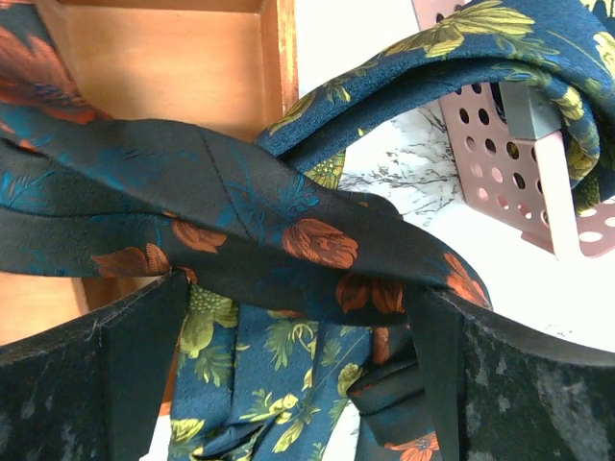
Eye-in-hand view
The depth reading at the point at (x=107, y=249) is 11.9 cm.
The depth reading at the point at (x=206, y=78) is 17.2 cm.
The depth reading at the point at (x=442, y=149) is 21.4 cm.
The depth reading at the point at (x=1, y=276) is 17.4 cm.
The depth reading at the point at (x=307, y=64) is 18.4 cm.
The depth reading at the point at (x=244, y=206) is 10.9 cm.
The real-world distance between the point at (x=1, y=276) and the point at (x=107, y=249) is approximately 9.8 cm.
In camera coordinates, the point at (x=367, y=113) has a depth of 10.9 cm.
